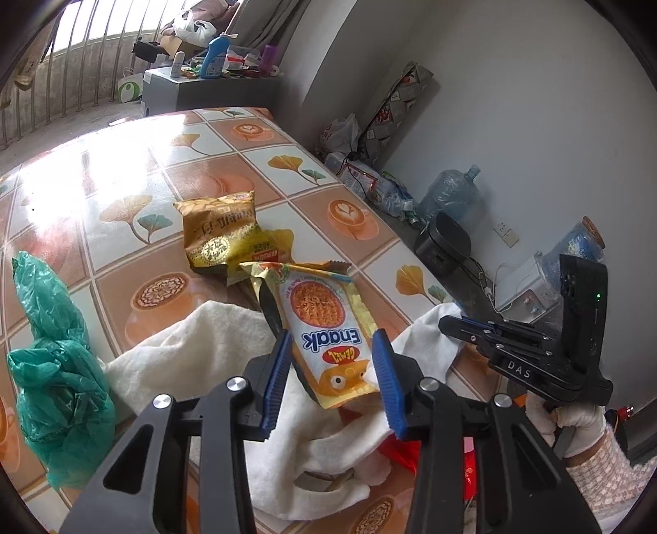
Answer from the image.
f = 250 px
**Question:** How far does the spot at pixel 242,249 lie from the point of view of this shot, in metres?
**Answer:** Around 0.157 m.

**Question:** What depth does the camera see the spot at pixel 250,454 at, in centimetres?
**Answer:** 10.2 cm.

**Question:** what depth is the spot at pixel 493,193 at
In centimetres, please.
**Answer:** The depth is 120.4 cm.

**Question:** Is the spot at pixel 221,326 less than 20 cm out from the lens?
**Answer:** yes

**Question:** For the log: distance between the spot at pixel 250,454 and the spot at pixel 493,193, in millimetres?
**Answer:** 1608 mm or so.

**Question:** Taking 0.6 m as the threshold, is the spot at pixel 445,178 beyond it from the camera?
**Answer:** yes

